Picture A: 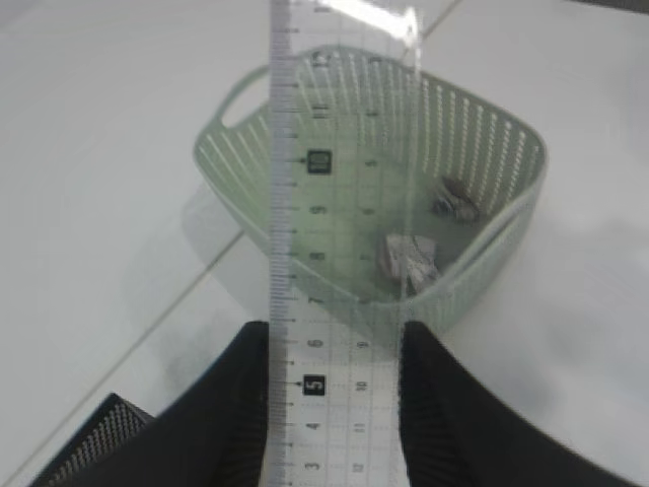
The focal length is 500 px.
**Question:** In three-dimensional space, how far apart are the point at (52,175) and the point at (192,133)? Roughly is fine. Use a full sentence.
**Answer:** The Euclidean distance from the point at (52,175) to the point at (192,133) measures 15 cm.

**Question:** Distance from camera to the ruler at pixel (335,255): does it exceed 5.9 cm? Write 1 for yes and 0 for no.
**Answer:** 1

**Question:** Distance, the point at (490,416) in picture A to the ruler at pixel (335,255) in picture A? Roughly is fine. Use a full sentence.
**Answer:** The straight-line distance between the point at (490,416) in picture A and the ruler at pixel (335,255) in picture A is 4 cm.

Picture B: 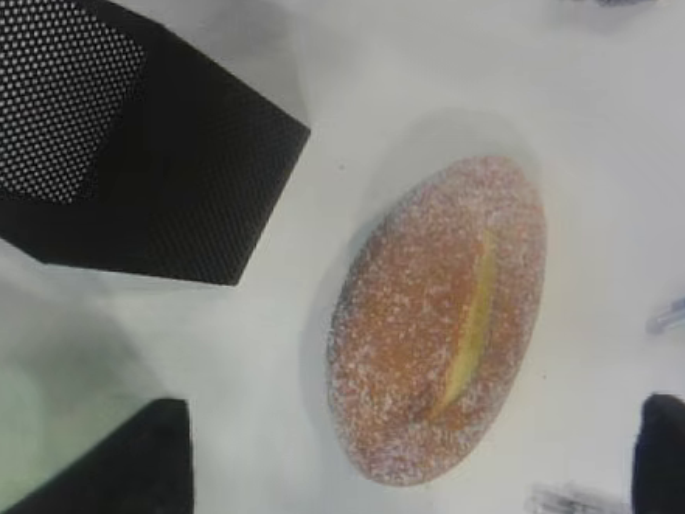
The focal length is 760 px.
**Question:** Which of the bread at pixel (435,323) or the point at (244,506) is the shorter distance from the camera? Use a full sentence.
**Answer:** The bread at pixel (435,323) and the point at (244,506) differ in depth, and the closer of them is the bread at pixel (435,323).

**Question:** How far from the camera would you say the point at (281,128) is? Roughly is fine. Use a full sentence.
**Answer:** The range from the camera to the point at (281,128) is 29 cm.

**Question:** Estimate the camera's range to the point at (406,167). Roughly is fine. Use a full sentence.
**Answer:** The scene depth at the point at (406,167) is 30 cm.

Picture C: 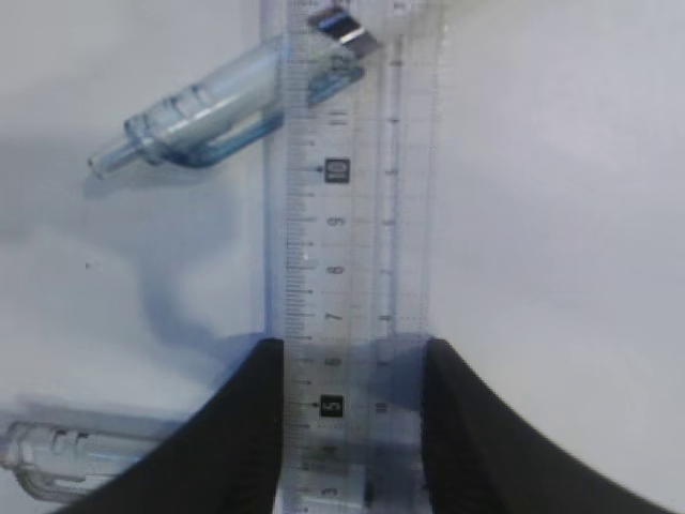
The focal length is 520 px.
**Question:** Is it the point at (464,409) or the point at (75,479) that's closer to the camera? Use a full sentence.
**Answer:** The nearer to the camera, of the point at (464,409) and the point at (75,479), is the point at (464,409).

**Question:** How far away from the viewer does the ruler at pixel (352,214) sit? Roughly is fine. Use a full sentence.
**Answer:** From where the picture was taken, the ruler at pixel (352,214) is about 11 cm away.

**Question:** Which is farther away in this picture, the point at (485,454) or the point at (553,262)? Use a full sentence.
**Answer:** Between the point at (485,454) and the point at (553,262), the object deeper in the scene is the point at (553,262).

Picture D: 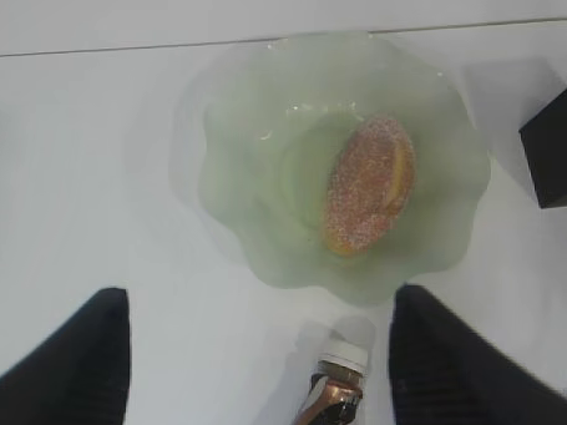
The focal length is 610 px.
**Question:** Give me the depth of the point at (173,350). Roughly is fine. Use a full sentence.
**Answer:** From the lens, the point at (173,350) is about 47 cm away.

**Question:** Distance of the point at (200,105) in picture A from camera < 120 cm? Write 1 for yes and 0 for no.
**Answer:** 1

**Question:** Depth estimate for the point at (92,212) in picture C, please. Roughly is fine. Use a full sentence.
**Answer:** The distance from the camera to the point at (92,212) in picture C comes out to 12 cm.

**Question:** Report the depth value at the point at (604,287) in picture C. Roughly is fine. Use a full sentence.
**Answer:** From where the picture was taken, the point at (604,287) in picture C is about 12 cm away.

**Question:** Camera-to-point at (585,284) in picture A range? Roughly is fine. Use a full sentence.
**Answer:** The point at (585,284) in picture A lies at roughly 32 cm from the camera.

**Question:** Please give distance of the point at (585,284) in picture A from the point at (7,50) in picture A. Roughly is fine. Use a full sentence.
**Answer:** The point at (7,50) in picture A lies at a distance from the point at (585,284) in picture A of about 77 cm.

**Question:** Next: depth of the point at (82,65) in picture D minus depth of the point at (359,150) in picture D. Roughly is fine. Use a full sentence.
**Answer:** Along the depth axis, the point at (82,65) in picture D lies beyond the point at (359,150) in picture D by 7 cm.

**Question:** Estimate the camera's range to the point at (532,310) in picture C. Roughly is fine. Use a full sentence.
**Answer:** The distance between the lens and the point at (532,310) in picture C is 12 cm.

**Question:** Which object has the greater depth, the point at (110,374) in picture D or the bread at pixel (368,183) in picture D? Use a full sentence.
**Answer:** Measured from the camera, the farther of the point at (110,374) in picture D and the bread at pixel (368,183) in picture D is the bread at pixel (368,183) in picture D.

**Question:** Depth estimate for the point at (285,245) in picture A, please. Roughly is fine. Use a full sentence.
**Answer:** The z-distance from the camera to the point at (285,245) in picture A is 11 cm.

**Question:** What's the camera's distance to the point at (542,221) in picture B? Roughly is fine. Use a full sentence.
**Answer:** The image puts the point at (542,221) in picture B at a depth of 24 cm.

